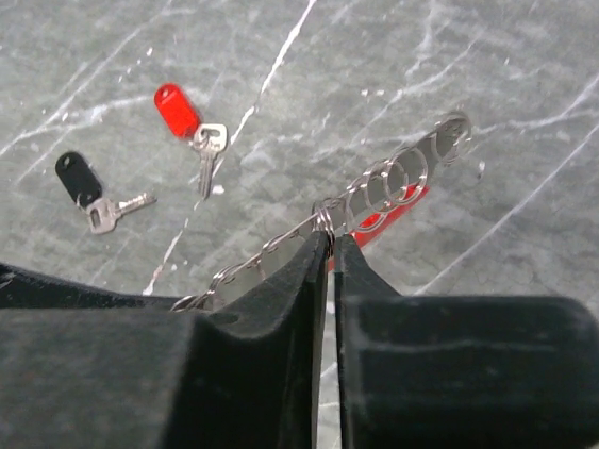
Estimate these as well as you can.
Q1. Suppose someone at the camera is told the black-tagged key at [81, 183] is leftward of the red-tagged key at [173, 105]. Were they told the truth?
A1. yes

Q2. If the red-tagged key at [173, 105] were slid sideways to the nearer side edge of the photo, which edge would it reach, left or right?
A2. left

